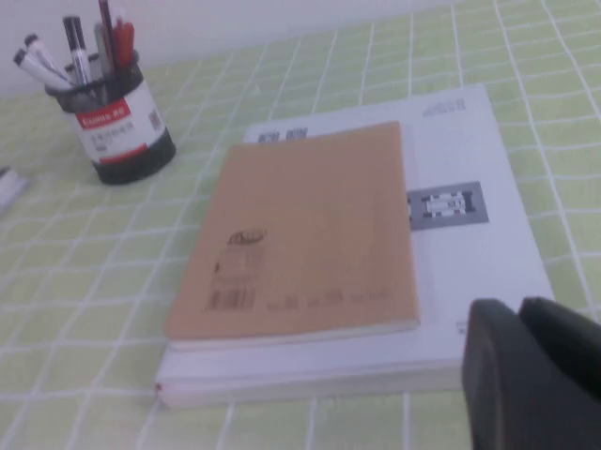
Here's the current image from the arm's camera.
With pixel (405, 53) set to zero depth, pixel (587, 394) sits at -567 mm.
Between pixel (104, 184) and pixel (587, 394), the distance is 546 mm.
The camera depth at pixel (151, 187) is 549 mm.
